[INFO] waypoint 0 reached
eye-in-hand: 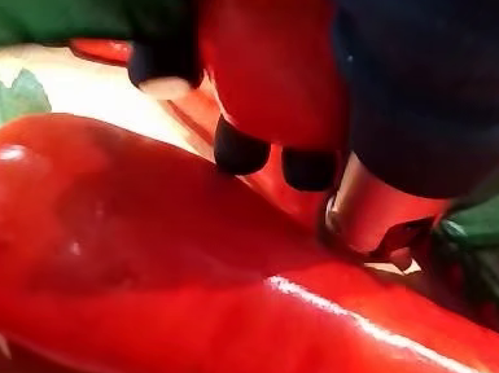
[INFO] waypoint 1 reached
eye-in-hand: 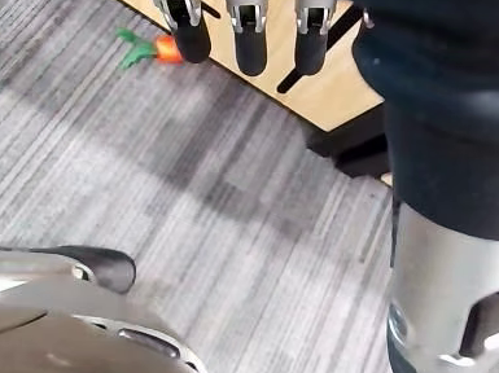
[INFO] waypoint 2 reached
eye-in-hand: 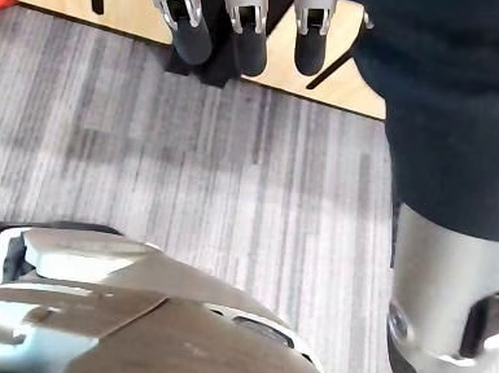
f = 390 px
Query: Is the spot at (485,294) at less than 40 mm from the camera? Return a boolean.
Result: false
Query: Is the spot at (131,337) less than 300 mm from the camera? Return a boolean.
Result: true
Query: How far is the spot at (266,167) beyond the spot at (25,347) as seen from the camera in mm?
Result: 613 mm
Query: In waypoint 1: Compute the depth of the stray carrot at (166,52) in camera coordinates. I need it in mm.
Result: 667 mm
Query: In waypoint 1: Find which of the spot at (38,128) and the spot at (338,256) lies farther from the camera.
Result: the spot at (338,256)
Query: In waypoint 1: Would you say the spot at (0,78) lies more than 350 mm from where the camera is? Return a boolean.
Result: true
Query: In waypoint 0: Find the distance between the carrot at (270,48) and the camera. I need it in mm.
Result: 82 mm
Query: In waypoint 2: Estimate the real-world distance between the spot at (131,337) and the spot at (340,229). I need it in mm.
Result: 671 mm
